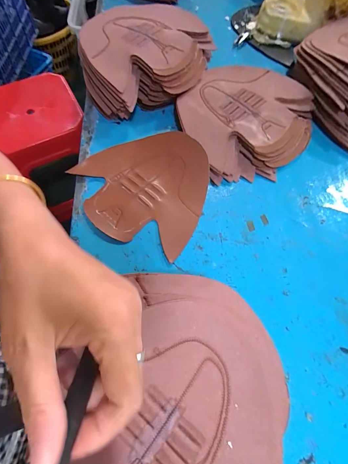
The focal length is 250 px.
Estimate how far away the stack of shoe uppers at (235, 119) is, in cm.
36.5
